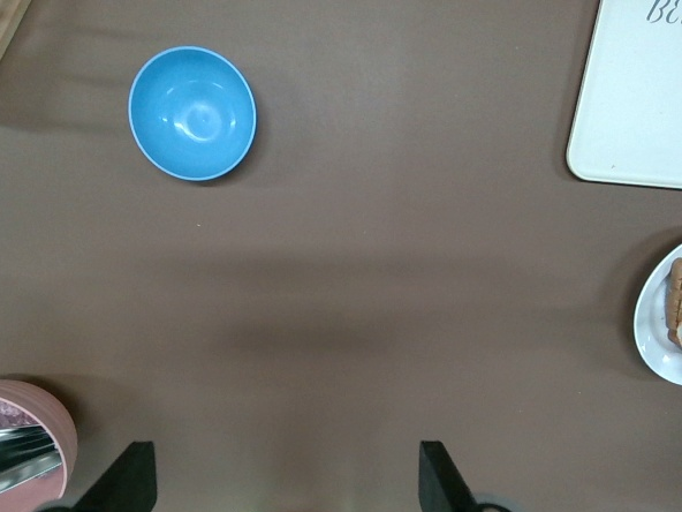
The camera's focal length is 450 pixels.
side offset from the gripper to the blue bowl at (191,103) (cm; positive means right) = -13.1
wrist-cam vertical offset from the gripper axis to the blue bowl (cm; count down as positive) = -23.2
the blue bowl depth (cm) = 50.0
